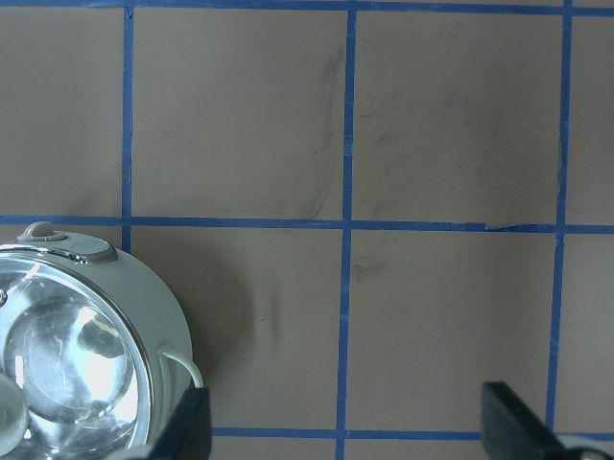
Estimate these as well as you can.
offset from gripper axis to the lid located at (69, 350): Left: 25.5 cm and down: 9.0 cm.
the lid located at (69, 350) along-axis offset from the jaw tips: 28.2 cm.
